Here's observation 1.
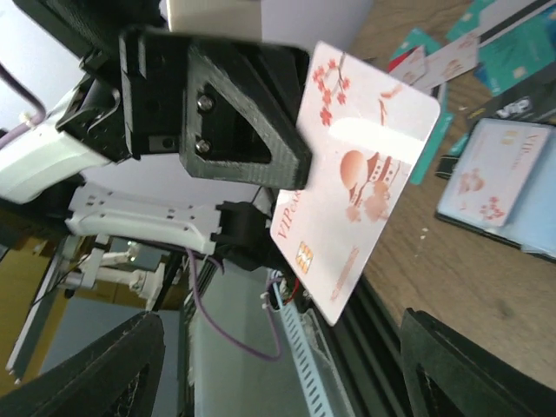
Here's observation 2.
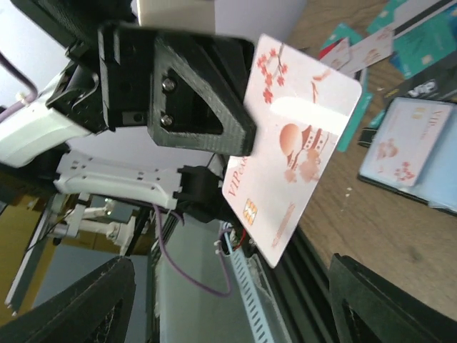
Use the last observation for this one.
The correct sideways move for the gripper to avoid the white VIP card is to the left.
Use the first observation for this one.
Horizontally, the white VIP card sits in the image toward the right.
